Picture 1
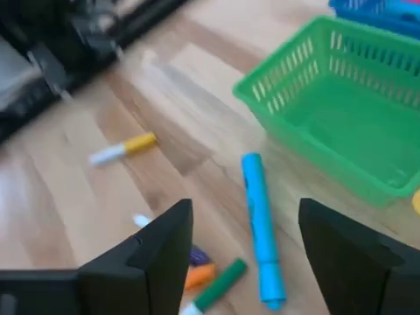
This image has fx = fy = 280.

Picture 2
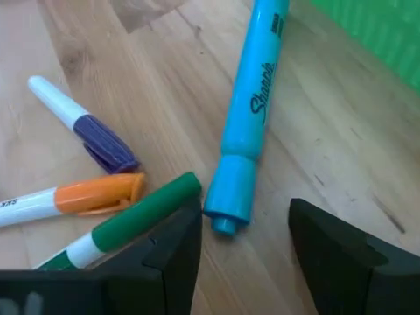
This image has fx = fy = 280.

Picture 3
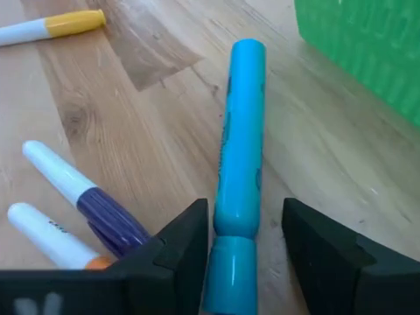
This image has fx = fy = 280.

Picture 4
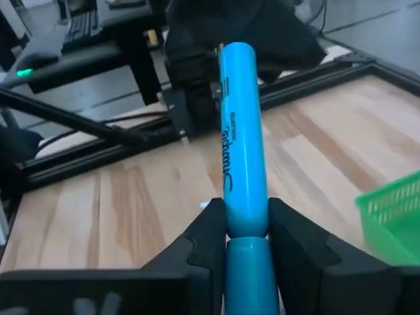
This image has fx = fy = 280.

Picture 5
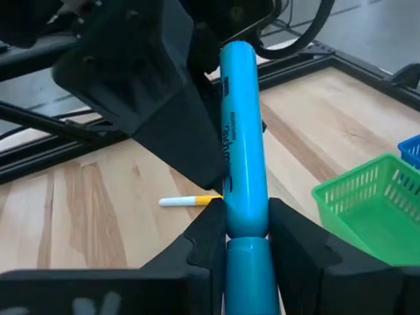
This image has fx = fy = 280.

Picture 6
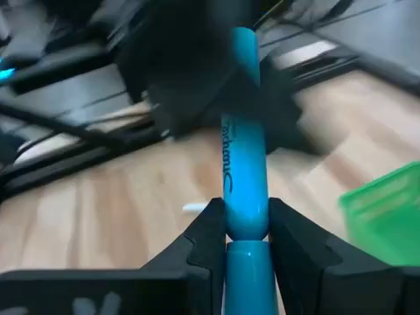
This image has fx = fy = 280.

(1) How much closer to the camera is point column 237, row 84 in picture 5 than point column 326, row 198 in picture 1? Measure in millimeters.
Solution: 104 millimetres.
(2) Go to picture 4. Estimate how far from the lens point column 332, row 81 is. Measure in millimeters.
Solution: 572 millimetres.
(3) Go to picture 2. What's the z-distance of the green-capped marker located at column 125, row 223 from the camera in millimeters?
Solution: 113 millimetres.
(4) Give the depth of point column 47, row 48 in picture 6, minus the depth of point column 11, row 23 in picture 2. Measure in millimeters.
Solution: 699 millimetres.
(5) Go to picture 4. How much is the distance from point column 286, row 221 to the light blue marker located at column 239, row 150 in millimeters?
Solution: 35 millimetres.
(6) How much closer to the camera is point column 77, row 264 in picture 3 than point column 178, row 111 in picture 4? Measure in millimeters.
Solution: 460 millimetres.
